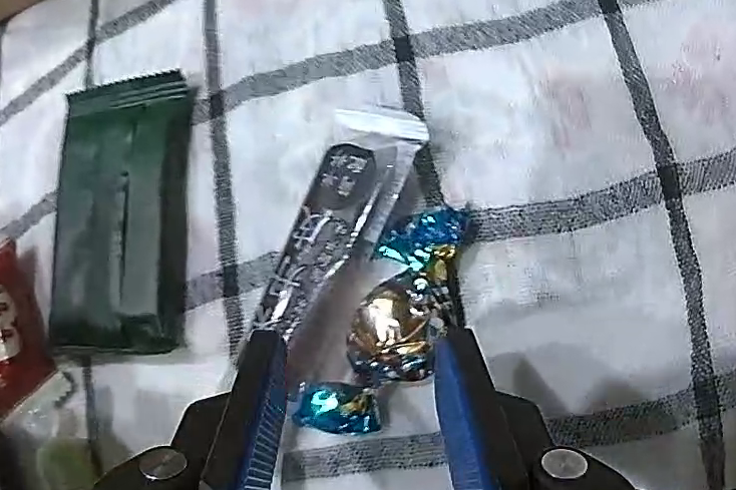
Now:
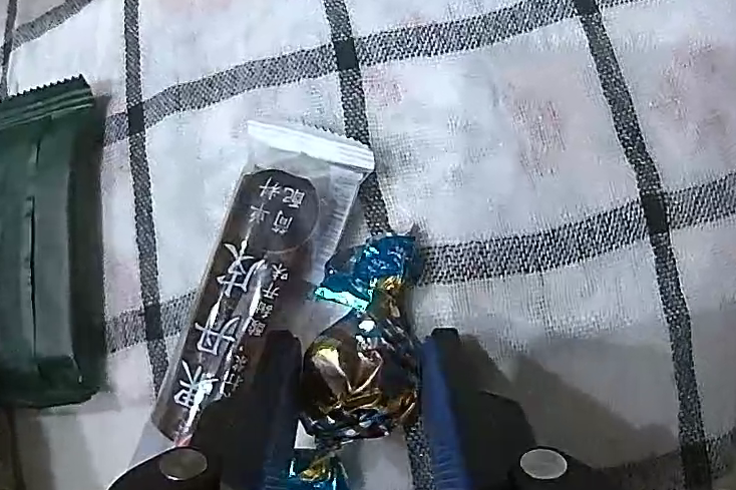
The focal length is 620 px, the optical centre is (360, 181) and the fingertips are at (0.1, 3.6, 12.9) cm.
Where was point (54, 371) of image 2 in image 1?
[134, 328]
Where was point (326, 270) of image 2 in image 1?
[384, 230]
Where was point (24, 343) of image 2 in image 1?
[110, 301]
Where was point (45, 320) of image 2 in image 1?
[130, 281]
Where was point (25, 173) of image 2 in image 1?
[120, 152]
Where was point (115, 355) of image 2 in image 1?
[193, 312]
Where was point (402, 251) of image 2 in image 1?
[456, 223]
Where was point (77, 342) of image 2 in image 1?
[163, 298]
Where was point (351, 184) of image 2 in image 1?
[408, 156]
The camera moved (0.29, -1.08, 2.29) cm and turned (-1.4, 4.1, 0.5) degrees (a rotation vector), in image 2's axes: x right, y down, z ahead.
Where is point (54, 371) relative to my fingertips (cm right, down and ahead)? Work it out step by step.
Match in image 1: (134, 328)
Lens distortion: too large to triangulate
Depth ~ 14.0 cm
Right of the camera ~ -7.9 cm
Down from the camera ~ 4.9 cm
From the fingertips = (right, down, depth) - fingertips = (-7.9, 4.9, 14.0) - (0.1, 3.6, 12.9) = (-8.0, 1.3, 1.1) cm
Between the fingers? no
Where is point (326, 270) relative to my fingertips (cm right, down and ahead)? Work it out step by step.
Match in image 1: (384, 230)
Lens distortion: small
Corrected for the turn = (384, 230) rotated by (1.4, -4.1, -0.5) degrees = (340, 215)
Disparity in y = 215 - 270 = -55 px
Pixels from centre = 215 - 181 = 34 px
Depth = (focal length * move down - pixels from centre * move ahead) / disparity = (620 * (-1.08) - 34 * 2.29) / (-55) = (-669.6 - 77.86) / (-55) = -747.46 / (-55) = 13.6 cm
Right of the camera = (x - centre x) * depth / focal length = (326 - 360) * 13.6 / 620 = -0.7 cm
Down from the camera = (y - centre y) * depth / focal length = (270 - 181) * 13.6 / 620 = 2.0 cm
From the fingertips = (right, down, depth) - fingertips = (-0.7, 2.0, 13.6) - (0.1, 3.6, 12.9) = (-0.8, -1.6, 0.7) cm
Between the fingers? maybe
